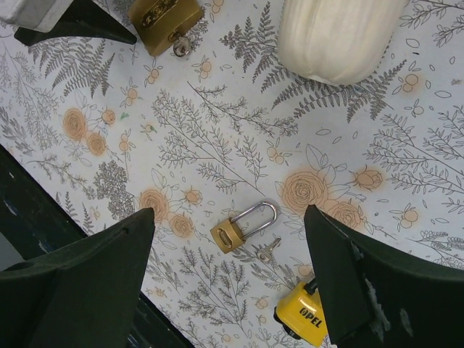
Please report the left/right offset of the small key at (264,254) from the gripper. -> 1.3 in to the right
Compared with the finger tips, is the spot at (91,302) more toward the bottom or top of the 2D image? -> Bottom
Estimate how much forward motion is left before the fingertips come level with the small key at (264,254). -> 1.8 in
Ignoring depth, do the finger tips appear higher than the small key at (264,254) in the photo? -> Yes
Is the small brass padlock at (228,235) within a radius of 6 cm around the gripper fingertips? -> No
